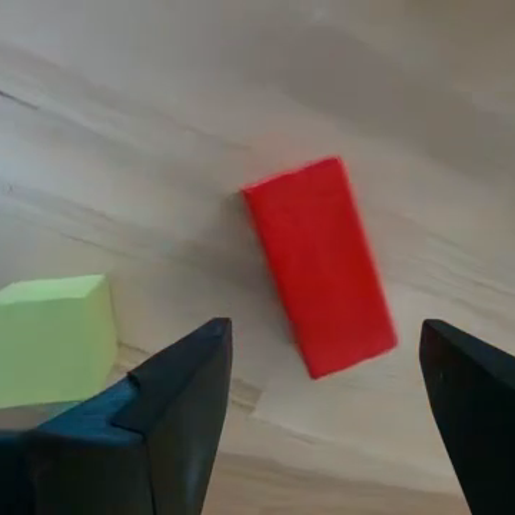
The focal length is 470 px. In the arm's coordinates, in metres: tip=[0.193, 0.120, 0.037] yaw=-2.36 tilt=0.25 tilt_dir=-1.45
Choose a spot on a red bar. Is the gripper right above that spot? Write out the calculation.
Red bar: at (318, 265)
Going straight down, the gripper lands at: (315, 316)
Error right in the image: about 0.001 m
Error up in the image: about 0.015 m
Image right, in the arm's axes = (cos(yaw), sin(yaw)) = (cos(-2.36), sin(-2.36)) = (-0.710, -0.704)
Image up, in the arm's axes = (-sin(yaw), cos(yaw)) = (0.704, -0.710)
Move = error right * image right + error up * image up = 0.001 * (-0.710, -0.704) + 0.015 * (0.704, -0.710) = (0.010, -0.011) m
New position = tip + move = (0.193, 0.120) + (0.010, -0.011) = (0.203, 0.109) m
Distance to move = sqrt(0.010^2 + (-0.011)^2) = 0.015 m
Lined up (within 0.02 m)? 0.015 < 0.02, so yes
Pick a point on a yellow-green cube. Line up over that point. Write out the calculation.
Yellow-green cube: at (42, 339)
Going straight down, the gripper lands at: (315, 316)
Error right in the image: about -0.074 m
Error up in the image: about -0.003 m
Image right, in the arm's axes = (cos(yaw), sin(yaw)) = (cos(-2.36), sin(-2.36)) = (-0.710, -0.704)
Image up, in the arm's axes = (-sin(yaw), cos(yaw)) = (0.704, -0.710)
Move = error right * image right + error up * image up = -0.074 * (-0.710, -0.704) + (-0.003) * (0.704, -0.710) = (0.050, 0.054) m
New position = tip + move = (0.193, 0.120) + (0.050, 0.054) = (0.243, 0.174) m
Distance to move = sqrt(0.050^2 + 0.054^2) = 0.074 m
Lined up before moving (within 0.02 m)? 0.074 >= 0.02, so no
